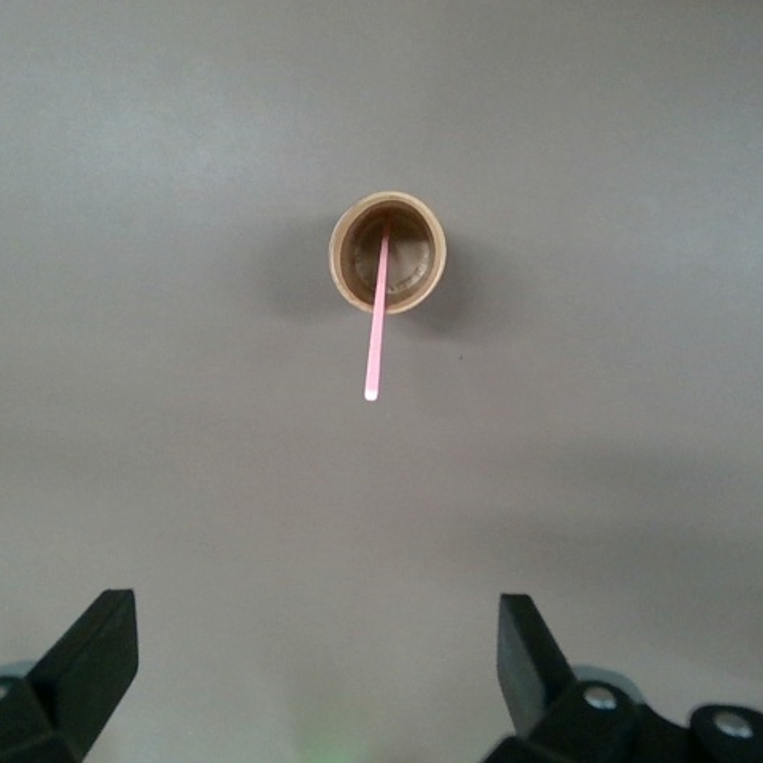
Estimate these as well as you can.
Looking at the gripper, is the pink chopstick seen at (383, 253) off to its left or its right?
Easy: right.
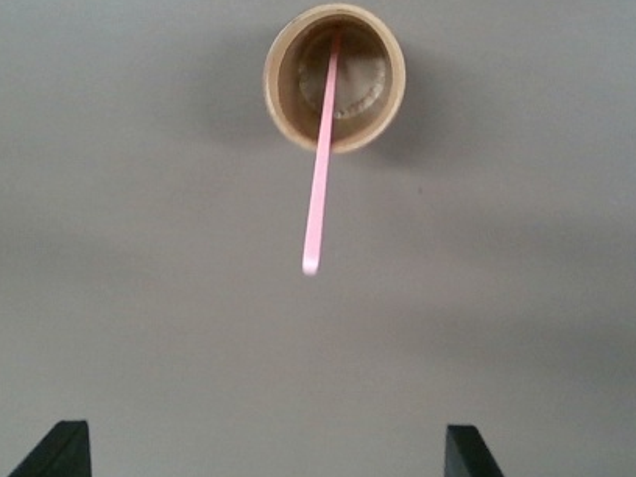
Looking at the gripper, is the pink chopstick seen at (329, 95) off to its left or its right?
Easy: right.
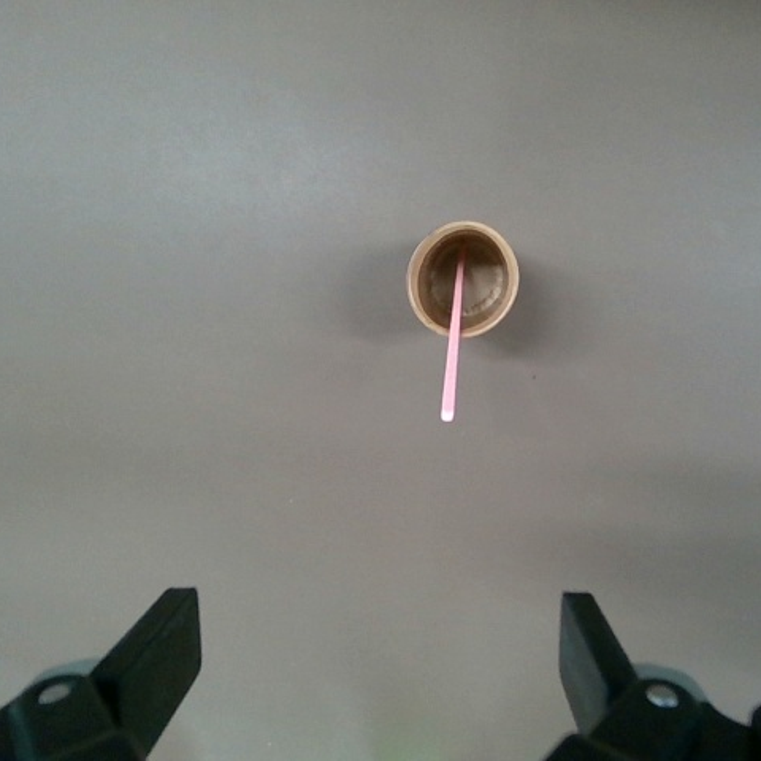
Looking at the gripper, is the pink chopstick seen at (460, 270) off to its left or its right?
Easy: right.
